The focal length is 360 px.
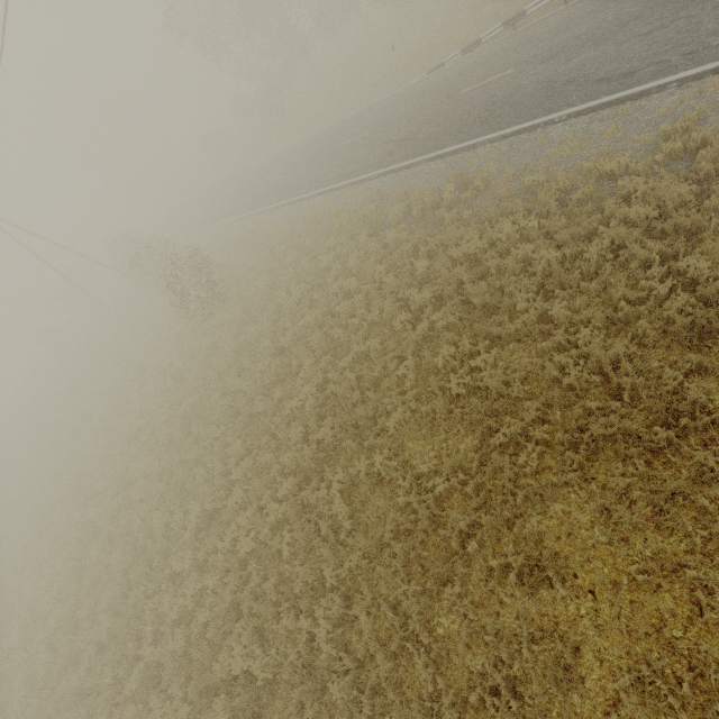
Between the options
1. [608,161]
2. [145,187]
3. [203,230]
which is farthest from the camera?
[145,187]

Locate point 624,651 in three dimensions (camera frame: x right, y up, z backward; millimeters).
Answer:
(3476, -3830, -4723)

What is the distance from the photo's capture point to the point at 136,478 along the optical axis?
543 inches

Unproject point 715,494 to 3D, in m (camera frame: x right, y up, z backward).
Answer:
(4.90, -1.86, -4.95)

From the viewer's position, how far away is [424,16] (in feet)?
80.2

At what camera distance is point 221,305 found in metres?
17.6

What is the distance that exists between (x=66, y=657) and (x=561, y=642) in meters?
13.6

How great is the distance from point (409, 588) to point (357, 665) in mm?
1771

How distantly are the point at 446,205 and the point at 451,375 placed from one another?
6414 millimetres

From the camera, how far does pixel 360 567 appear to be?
7.06m

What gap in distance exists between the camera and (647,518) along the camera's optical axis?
17.3 ft

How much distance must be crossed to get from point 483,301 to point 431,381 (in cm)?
238

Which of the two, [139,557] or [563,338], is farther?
[139,557]

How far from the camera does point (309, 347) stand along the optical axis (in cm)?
1200

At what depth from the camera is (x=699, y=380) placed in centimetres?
566

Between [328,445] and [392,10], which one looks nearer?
[328,445]

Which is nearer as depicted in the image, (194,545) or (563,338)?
(563,338)

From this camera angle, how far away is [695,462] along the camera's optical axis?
524cm

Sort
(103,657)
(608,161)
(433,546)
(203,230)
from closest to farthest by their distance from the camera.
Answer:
(433,546), (608,161), (103,657), (203,230)

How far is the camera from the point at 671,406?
539 centimetres

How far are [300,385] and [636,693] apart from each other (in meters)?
9.12

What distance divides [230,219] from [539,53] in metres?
19.7

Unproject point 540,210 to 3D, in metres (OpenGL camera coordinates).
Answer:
(4.77, 3.92, -9.46)
